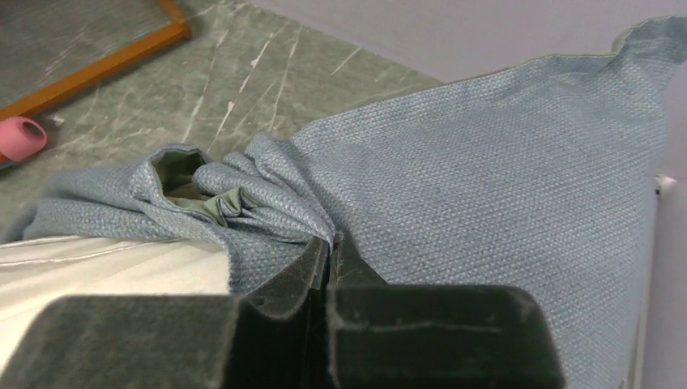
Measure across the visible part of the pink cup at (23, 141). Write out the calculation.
Real span ≈ 4.6 cm
Edges: (23, 117), (23, 159)
Span in the image = 159 - 117 = 42 px
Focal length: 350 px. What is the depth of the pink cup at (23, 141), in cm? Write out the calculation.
Depth = focal length * real span / span in the image = 350 * 4.6 / 42 = 38.3 cm
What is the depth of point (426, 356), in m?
0.03
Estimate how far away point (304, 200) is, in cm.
15.8
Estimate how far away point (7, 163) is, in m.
0.39
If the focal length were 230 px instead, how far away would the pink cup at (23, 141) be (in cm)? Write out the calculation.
Depth = focal length * real span / span in the image = 230 * 4.6 / 42 = 25.2 cm
